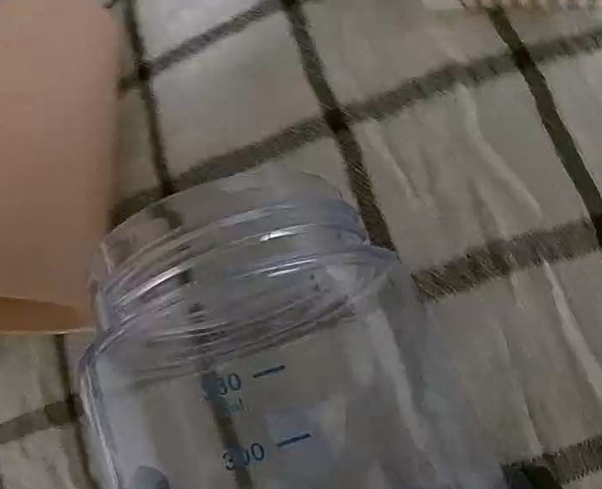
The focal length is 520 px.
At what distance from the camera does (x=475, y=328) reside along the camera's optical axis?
11.9 centimetres

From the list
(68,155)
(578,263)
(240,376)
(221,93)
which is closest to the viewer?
(240,376)

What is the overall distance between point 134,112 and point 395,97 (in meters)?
0.092

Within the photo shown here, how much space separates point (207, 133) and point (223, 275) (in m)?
0.086

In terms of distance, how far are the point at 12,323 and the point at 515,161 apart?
0.165m

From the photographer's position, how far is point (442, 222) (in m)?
0.127

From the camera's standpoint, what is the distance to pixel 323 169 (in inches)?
5.59

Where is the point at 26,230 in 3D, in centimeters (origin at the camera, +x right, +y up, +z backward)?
(-6.8, 0.6, -11.8)

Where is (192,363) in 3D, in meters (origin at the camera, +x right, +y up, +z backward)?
(-0.018, -0.019, -0.081)

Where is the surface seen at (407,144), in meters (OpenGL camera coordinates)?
(0.028, 0.027, -0.134)

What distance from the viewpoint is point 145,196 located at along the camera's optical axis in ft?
0.540

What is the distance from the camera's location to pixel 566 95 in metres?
0.121

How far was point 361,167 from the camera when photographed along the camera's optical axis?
13.8cm

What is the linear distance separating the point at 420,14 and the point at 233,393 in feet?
0.393

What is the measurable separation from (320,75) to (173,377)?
0.334 feet

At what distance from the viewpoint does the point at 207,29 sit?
17.0 centimetres

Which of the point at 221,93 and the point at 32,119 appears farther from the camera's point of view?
the point at 221,93

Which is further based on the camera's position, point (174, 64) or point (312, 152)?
point (174, 64)

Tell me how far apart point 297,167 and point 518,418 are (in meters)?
0.088

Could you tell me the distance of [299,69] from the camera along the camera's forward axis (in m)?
0.152

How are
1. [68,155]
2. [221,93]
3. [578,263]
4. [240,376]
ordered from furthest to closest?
[221,93] → [68,155] → [578,263] → [240,376]

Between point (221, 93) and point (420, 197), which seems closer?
point (420, 197)

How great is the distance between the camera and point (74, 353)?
0.165 m
